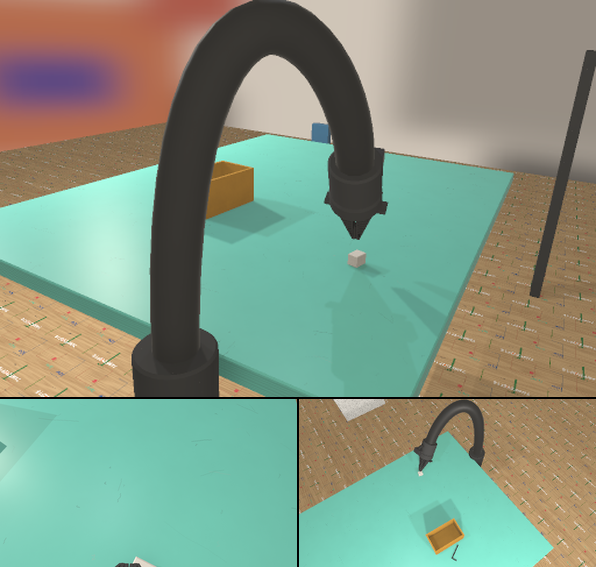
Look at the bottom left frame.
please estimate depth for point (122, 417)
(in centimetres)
approx. 25.9 cm
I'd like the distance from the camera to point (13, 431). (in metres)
approx. 0.249 m
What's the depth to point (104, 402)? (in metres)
approx. 0.278 m
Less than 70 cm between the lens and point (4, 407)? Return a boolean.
true
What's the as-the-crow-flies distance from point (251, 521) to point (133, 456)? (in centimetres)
approx. 13.7 cm
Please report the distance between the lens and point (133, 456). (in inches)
approx. 8.7 in
